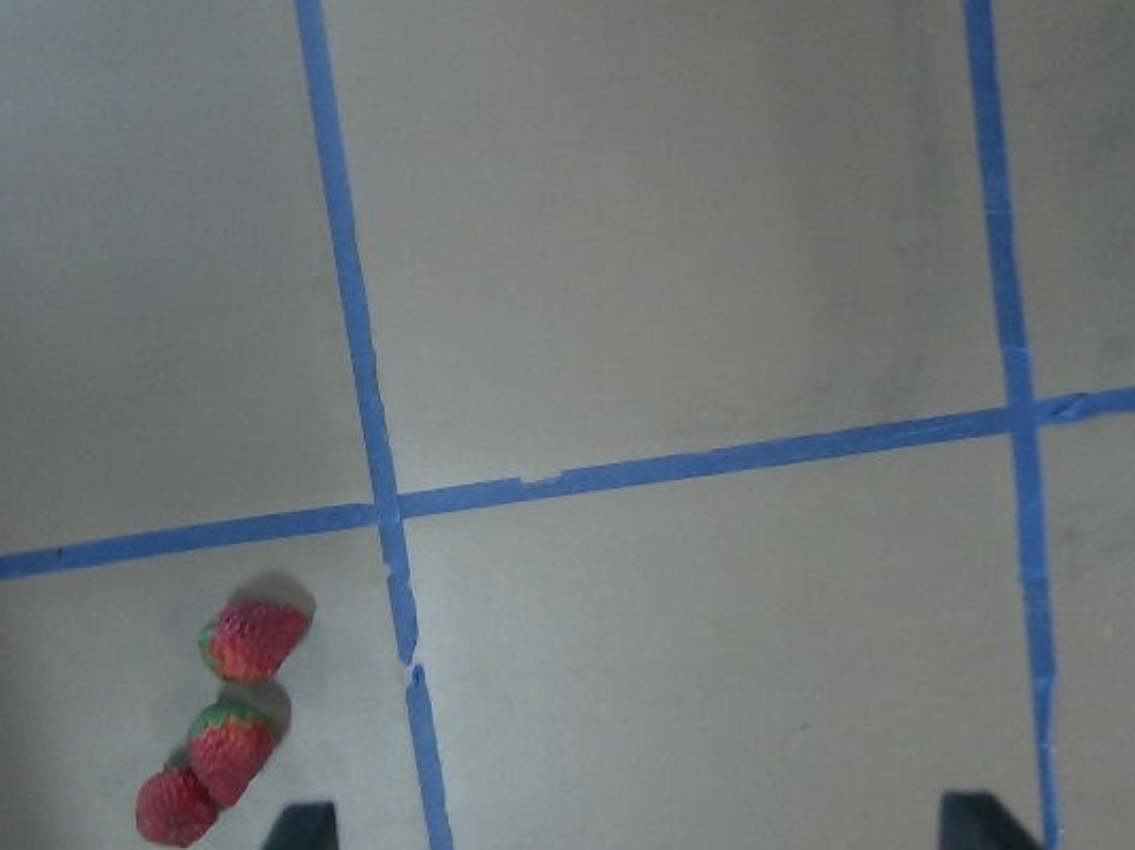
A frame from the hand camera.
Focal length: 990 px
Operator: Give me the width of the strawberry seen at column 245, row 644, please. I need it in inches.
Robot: Around 1.4 in.
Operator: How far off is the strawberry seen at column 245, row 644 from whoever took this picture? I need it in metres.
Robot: Around 0.370 m.
